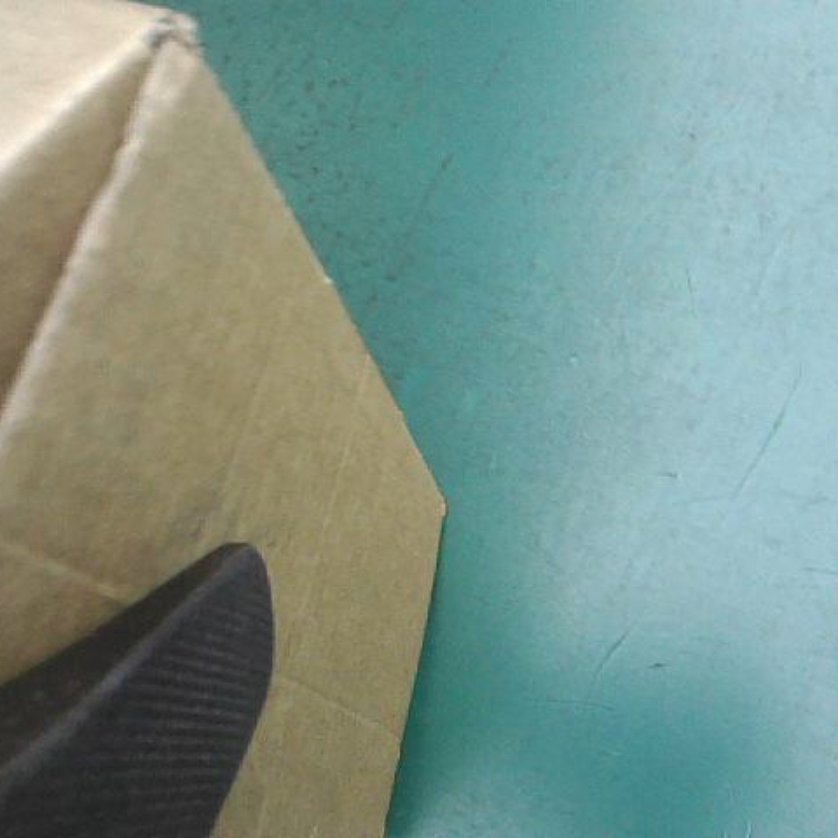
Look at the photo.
What move in the plane normal to the approach direction makes the tool tip face the box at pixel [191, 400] head-on? In centimetres, please. Digits only. Use signs: + is right and down.

(-4.8, -3.0)

